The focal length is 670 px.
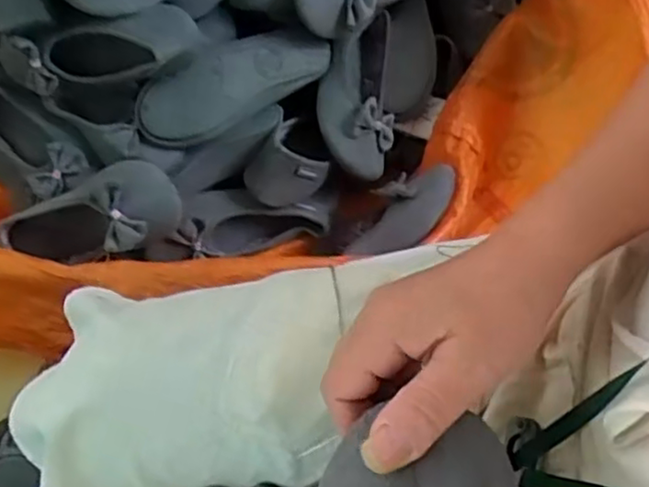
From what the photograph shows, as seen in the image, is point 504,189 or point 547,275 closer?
point 547,275

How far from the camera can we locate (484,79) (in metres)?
0.843

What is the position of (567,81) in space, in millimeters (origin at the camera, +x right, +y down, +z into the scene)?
(305, -204, 843)

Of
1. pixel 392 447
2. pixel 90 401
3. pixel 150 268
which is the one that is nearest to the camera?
pixel 392 447

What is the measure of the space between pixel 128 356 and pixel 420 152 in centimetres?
59.8

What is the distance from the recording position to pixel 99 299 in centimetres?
48.4

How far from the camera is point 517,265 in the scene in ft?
0.955

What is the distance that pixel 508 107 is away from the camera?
82.7 cm

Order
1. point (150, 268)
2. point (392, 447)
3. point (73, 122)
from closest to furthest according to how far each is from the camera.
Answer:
point (392, 447), point (150, 268), point (73, 122)

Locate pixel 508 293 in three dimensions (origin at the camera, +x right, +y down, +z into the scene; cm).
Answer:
(7.9, 2.1, 28.6)

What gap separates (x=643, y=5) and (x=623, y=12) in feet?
0.423

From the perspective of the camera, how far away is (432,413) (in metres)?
0.275

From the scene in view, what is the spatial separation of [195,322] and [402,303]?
16.7cm

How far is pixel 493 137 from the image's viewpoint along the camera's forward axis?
82.1 cm

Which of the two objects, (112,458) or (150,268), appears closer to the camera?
(112,458)

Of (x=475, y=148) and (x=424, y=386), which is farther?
(x=475, y=148)

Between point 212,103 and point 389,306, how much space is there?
21.56 inches

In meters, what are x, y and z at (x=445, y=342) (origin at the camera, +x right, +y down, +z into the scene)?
(0.051, 0.042, 0.284)

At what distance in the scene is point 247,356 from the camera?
1.301 ft

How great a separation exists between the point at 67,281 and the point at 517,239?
1.822 ft

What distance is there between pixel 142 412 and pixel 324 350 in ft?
0.371

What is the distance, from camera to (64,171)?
805 mm

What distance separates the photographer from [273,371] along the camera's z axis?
392 mm
